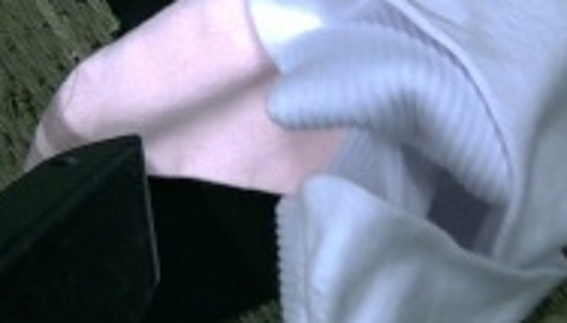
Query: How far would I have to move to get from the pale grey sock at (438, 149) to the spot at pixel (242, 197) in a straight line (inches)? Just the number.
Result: 3.7
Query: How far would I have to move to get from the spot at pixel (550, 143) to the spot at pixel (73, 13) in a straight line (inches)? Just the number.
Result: 7.8
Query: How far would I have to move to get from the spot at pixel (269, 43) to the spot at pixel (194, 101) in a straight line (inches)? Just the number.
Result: 1.3
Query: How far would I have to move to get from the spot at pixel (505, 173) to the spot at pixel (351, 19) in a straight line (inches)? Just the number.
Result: 2.6
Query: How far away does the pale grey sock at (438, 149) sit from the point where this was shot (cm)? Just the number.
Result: 17.1
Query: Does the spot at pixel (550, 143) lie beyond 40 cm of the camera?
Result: no
